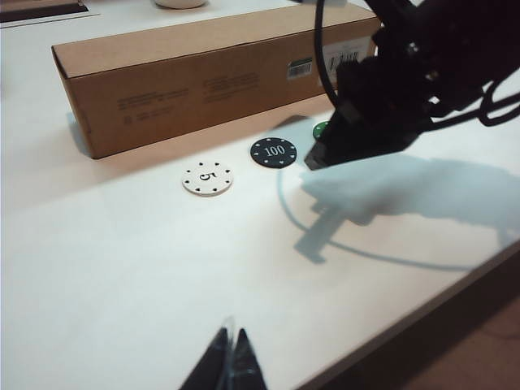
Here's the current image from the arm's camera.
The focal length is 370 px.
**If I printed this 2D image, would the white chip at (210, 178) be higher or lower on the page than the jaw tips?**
higher

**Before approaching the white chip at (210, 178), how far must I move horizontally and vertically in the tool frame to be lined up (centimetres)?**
3.5cm to the left and 4.4cm down

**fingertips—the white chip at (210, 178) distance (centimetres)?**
19.3cm

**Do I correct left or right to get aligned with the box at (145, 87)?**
left

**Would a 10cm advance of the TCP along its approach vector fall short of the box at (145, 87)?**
yes

